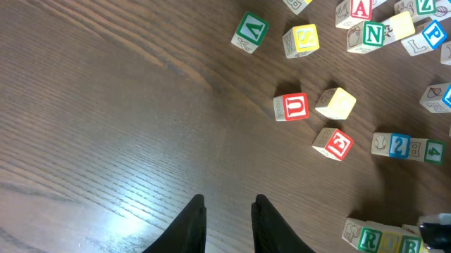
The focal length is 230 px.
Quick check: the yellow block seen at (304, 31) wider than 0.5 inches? yes
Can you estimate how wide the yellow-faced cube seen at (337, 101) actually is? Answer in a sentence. The width across the yellow-faced cube seen at (337, 101) works out to 1.6 inches.
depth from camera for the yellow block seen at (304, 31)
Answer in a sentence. From where the picture was taken, the yellow block seen at (304, 31) is about 10.5 inches away.
